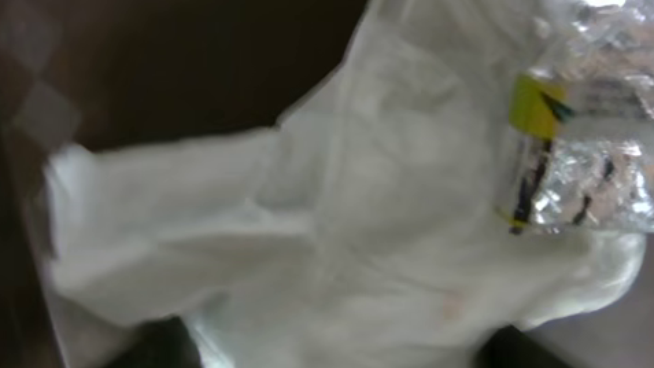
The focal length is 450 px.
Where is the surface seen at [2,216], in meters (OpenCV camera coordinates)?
(-0.069, 0.007, 0.095)

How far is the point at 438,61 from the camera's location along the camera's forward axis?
0.240 feet

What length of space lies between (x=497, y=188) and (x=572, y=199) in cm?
1.1

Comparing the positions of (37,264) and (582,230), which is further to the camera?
(37,264)

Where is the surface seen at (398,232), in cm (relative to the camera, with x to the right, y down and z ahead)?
(1.2, 0.8, 7.7)

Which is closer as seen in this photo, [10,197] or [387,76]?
[387,76]

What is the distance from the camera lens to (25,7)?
0.090 meters

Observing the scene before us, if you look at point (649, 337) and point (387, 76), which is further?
point (649, 337)

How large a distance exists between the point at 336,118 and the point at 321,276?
0.028m

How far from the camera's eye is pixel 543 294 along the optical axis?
3.03 inches

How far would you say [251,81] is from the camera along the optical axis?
9.2cm

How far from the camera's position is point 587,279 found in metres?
0.076

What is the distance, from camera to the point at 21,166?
9.6cm

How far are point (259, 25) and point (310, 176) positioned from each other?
1.35 inches

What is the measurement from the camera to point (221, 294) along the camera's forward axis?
0.275 feet

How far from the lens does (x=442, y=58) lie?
73mm

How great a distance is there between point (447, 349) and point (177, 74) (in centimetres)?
7.5

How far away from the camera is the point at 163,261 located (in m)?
0.081

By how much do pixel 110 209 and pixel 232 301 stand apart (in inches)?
1.15

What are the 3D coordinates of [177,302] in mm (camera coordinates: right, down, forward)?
(-28, 22, 84)

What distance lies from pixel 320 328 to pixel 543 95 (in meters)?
0.053
